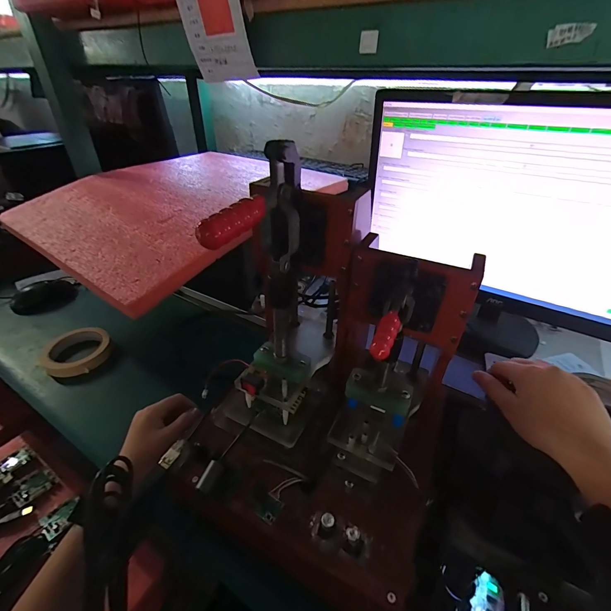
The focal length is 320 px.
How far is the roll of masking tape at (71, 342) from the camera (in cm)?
55.4
